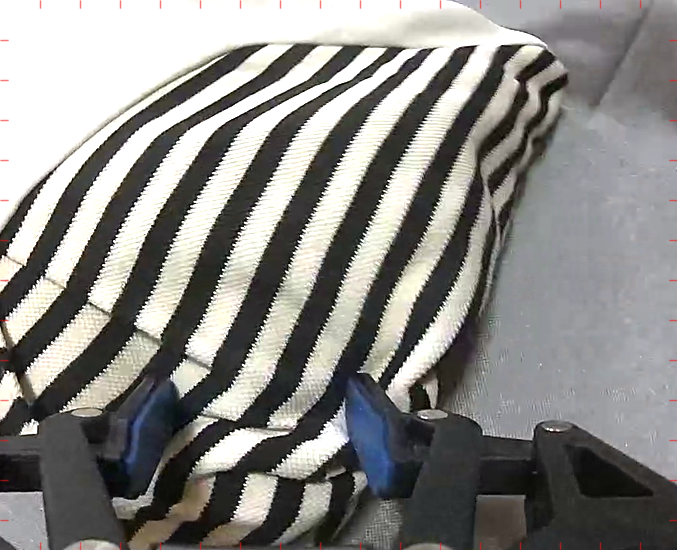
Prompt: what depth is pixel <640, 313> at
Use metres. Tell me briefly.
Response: Around 0.217 m.

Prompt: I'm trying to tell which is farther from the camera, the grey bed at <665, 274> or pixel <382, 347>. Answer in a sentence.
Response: The grey bed at <665, 274> is further away.

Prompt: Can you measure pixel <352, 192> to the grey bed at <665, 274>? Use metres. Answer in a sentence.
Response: The distance is about 0.152 m.

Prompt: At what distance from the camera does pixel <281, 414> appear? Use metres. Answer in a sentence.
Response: That's 0.166 m.

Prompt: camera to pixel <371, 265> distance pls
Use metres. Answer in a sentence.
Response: It's about 0.172 m away.

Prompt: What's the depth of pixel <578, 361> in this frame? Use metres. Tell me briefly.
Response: Looks like 0.209 m.

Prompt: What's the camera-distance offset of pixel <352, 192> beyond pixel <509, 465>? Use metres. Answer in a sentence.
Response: Pixel <352, 192> is farther by 0.077 m.

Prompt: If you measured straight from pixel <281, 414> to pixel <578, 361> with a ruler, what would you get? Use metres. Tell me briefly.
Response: Roughly 0.118 m.

